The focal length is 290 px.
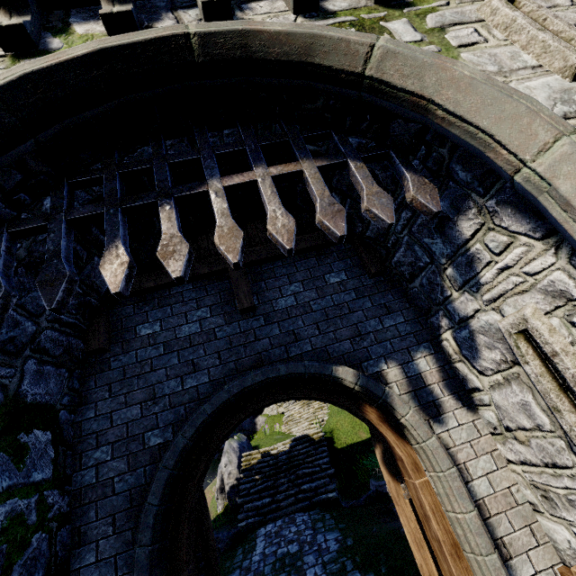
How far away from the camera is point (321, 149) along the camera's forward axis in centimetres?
368

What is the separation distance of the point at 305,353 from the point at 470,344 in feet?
6.84

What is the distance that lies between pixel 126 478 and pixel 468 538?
12.6ft

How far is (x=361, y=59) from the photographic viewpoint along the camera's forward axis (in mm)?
2580

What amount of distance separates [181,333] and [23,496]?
2186 millimetres

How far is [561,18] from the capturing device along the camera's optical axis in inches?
118

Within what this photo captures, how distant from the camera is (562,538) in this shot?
3.01 m

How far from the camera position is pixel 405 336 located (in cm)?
420

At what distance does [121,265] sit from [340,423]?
15.0m

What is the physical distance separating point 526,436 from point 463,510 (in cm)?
104

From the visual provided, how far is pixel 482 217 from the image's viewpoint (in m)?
2.85

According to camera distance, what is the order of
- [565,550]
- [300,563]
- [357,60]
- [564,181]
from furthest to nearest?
[300,563]
[565,550]
[357,60]
[564,181]

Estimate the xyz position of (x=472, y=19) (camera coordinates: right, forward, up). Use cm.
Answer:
(210, 327, 305)

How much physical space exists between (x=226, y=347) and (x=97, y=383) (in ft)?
5.74

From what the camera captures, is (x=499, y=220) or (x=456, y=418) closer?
(x=499, y=220)

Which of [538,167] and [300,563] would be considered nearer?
[538,167]

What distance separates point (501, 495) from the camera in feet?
11.0

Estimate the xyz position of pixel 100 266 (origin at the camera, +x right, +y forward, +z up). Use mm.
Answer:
(-1602, 2459, 181)

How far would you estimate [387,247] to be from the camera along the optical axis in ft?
14.2

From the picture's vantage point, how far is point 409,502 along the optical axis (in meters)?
3.78

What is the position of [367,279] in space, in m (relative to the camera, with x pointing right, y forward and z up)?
(1.28, 4.62, 0.14)

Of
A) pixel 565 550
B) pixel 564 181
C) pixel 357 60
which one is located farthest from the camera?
pixel 565 550

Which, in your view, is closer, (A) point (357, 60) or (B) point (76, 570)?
(A) point (357, 60)
